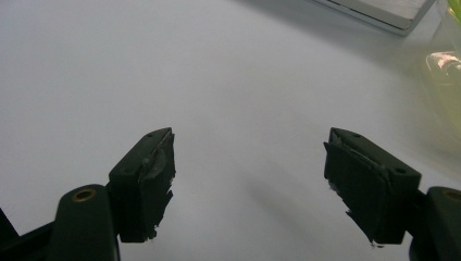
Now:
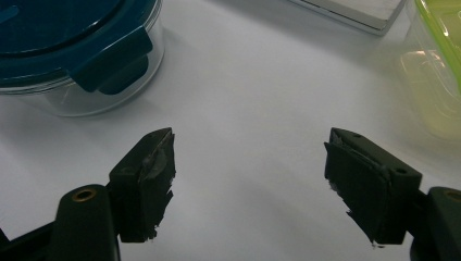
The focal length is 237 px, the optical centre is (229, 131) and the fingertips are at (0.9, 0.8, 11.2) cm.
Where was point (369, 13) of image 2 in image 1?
[393, 12]
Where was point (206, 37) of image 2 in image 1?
[218, 34]
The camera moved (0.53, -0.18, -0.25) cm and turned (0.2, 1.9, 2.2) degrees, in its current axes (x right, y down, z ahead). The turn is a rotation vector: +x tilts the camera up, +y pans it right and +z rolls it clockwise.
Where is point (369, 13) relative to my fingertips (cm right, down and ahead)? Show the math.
In image 1: (393, 12)
Lens distortion: small
Without the rotation = (393, 12) rotated by (-0.2, -1.9, -2.2) degrees = (377, 10)
Parallax in x = 377 - 369 = 8 px, too small to triangulate
Depth ≈ 20.5 cm
Right of the camera = (x - centre x) * depth / focal length = (369 - 229) * 20.5 / 237 = 12.1 cm
Down from the camera = (y - centre y) * depth / focal length = (13 - 131) * 20.5 / 237 = -10.2 cm
Offset = (right, down, depth) - fingertips = (12.1, -10.2, 20.5) - (0.9, 0.8, 11.2) = (11.2, -11.0, 9.3) cm
Between the fingers? no
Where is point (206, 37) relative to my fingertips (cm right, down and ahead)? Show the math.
In image 1: (218, 34)
Lens distortion: small
Without the rotation = (218, 34) rotated by (-0.2, -1.9, -2.2) degrees = (206, 35)
Parallax in y = 35 - 37 = -2 px, too small to triangulate
Depth ≈ 22.9 cm
Right of the camera = (x - centre x) * depth / focal length = (206 - 229) * 22.9 / 237 = -2.2 cm
Down from the camera = (y - centre y) * depth / focal length = (37 - 131) * 22.9 / 237 = -9.1 cm
Offset = (right, down, depth) - fingertips = (-2.2, -9.1, 22.9) - (0.9, 0.8, 11.2) = (-3.1, -9.9, 11.7) cm
Between the fingers? no
